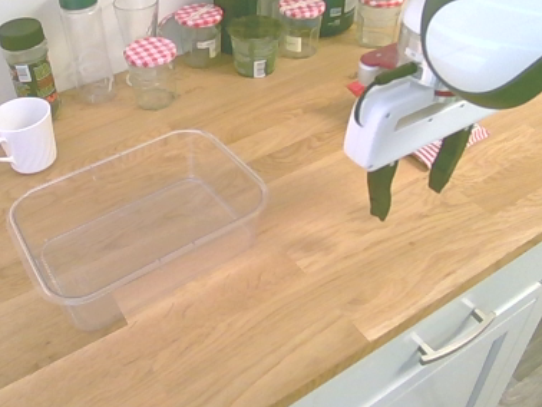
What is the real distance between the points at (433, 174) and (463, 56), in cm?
31.4
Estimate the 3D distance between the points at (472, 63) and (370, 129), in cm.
15.2
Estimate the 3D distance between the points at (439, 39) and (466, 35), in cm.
2.1
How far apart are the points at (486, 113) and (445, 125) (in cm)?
6.3
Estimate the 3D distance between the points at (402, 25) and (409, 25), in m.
0.014
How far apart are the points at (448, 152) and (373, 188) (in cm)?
9.6
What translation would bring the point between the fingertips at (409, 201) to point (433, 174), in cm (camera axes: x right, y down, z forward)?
3.1, -3.0, 0.9
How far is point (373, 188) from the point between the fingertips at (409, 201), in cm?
6.7
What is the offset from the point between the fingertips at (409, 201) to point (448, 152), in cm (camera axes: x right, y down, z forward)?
3.4, -5.5, -2.0
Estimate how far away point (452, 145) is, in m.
0.614
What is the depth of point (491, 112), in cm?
59.4
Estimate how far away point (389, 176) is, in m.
0.575
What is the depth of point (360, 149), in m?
0.529
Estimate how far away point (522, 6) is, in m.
0.338
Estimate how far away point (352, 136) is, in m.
0.535
